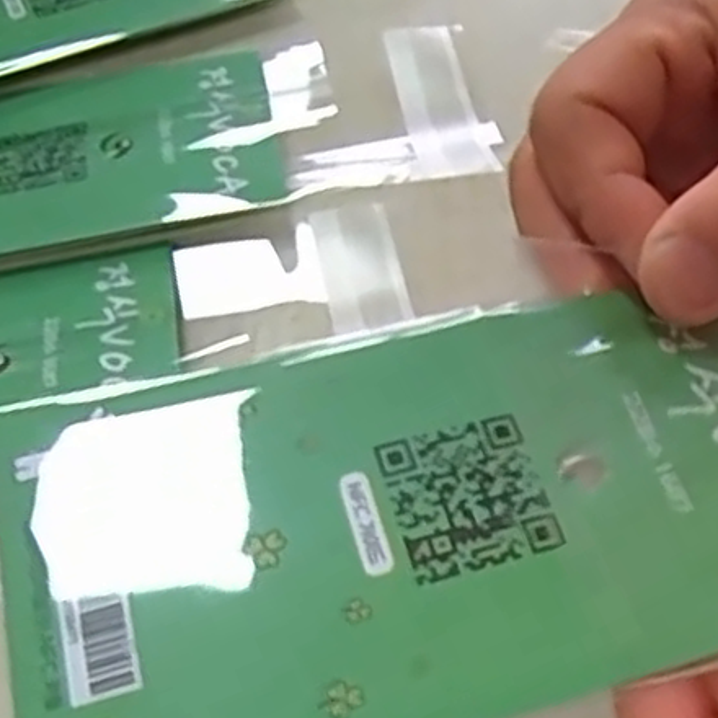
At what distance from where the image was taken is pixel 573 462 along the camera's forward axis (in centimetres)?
17.0

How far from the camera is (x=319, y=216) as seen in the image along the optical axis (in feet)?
0.920

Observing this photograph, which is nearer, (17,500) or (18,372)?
(17,500)

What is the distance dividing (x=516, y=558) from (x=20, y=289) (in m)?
0.160

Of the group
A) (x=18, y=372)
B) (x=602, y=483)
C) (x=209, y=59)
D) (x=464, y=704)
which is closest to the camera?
(x=464, y=704)

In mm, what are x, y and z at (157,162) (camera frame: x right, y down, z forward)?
(-53, -52, 288)

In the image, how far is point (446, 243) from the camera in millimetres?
274

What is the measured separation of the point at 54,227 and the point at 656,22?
161 mm

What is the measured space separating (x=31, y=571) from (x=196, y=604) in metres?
0.024

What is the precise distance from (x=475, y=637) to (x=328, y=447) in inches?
1.46

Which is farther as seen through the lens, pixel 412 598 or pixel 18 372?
pixel 18 372

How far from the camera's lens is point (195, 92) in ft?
0.985

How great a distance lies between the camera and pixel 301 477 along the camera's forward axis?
167 mm

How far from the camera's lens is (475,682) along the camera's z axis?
150mm

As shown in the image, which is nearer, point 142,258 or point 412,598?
point 412,598

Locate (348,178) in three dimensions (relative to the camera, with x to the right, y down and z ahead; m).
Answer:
(-0.002, -0.046, 0.275)

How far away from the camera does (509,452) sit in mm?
169

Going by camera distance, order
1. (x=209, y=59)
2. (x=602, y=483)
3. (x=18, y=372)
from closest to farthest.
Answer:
(x=602, y=483)
(x=18, y=372)
(x=209, y=59)

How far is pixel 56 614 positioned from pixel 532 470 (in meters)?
0.072

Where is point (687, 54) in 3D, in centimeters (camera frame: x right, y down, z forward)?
(6.1, -5.6, 19.1)

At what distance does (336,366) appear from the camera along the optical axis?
0.179m

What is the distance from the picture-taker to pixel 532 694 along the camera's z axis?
149 mm
